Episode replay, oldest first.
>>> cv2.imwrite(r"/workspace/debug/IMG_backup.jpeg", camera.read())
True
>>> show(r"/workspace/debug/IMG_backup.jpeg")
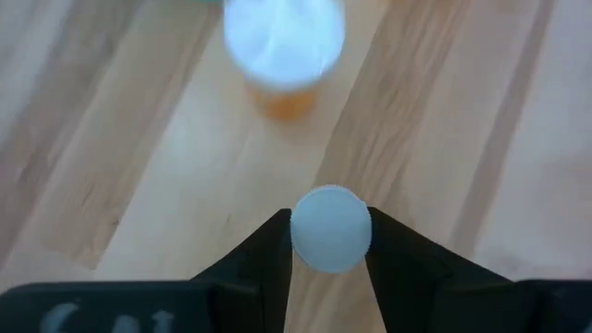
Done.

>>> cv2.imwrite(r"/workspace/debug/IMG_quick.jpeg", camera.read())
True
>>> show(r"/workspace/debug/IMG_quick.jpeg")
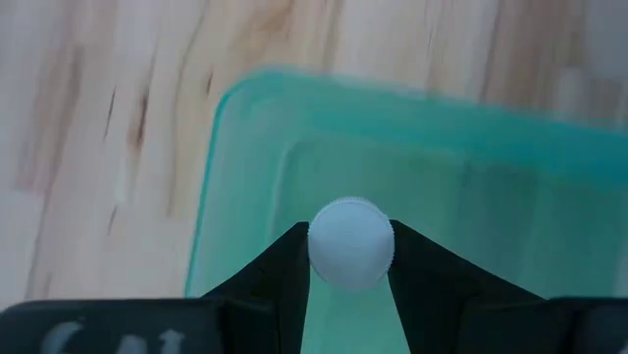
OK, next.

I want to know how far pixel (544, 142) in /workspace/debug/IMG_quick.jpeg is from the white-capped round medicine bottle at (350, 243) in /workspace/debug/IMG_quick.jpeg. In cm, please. 12.2cm.
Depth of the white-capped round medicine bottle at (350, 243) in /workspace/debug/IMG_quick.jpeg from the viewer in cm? 8.9cm.
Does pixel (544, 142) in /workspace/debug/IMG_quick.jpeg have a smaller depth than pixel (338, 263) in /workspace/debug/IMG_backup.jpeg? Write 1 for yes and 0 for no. 0
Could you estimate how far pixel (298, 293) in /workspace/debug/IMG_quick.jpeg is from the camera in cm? 8.0cm.
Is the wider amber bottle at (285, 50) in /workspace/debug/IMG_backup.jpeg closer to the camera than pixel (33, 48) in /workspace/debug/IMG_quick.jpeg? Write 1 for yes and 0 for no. 1
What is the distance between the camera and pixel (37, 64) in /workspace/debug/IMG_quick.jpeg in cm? 18.7cm.
